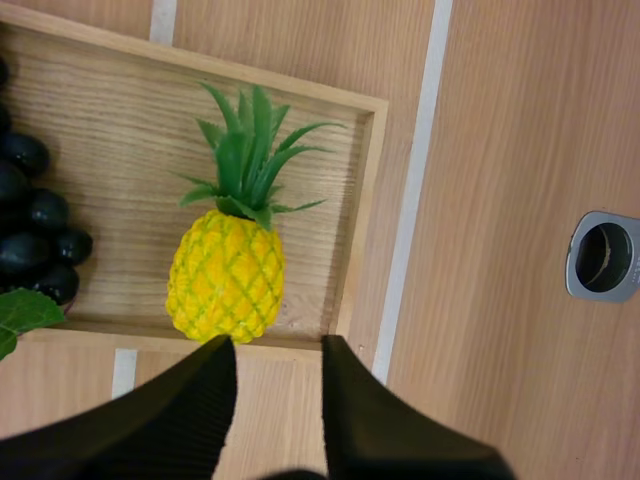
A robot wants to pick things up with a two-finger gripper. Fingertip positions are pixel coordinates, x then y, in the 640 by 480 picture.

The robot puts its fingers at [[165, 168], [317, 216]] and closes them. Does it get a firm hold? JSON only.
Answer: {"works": true}

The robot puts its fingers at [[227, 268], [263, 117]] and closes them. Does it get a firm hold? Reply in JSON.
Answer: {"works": false, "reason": "too_narrow"}

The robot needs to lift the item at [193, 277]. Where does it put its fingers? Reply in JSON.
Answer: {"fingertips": [[155, 217], [312, 273]]}

